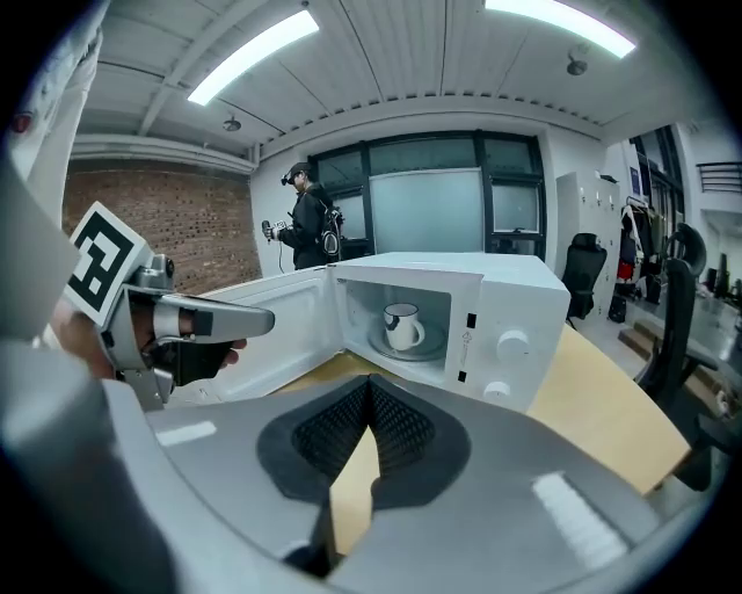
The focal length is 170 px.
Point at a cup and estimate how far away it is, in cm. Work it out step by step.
Location: (402, 327)
Opposite edges: (396, 304), (410, 348)
Size in the image = √((410 − 396)² + (348 − 304)²) = 46 px
Real size ≈ 10.6 cm
Depth = focal length × real size / size in the image = 170 × 10.6 / 46 = 39.2 cm
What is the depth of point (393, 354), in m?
0.388
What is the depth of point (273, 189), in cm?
241.7
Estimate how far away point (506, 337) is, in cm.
15.8
